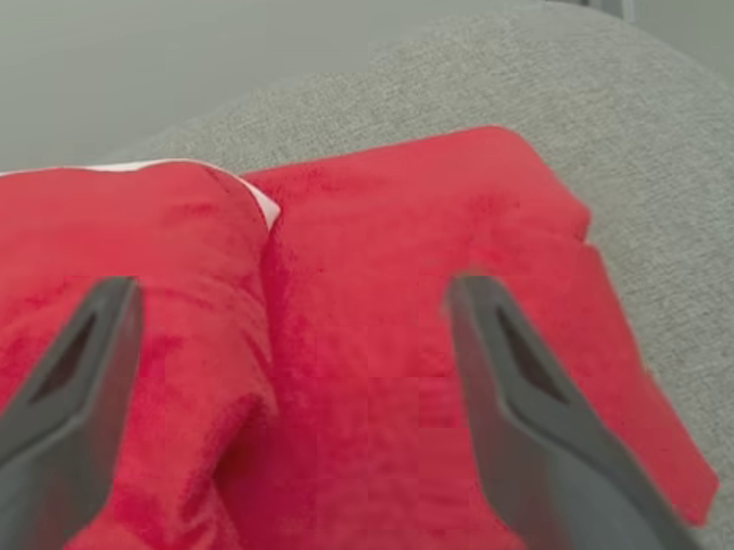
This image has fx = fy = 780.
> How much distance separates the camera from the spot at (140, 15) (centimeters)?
about 49.7 centimeters
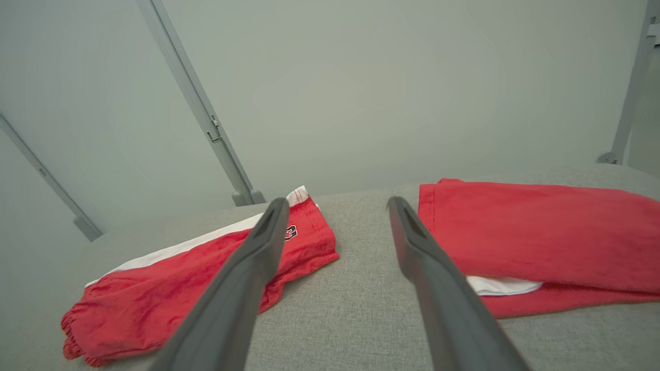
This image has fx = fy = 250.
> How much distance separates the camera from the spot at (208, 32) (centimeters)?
about 56.3 centimeters
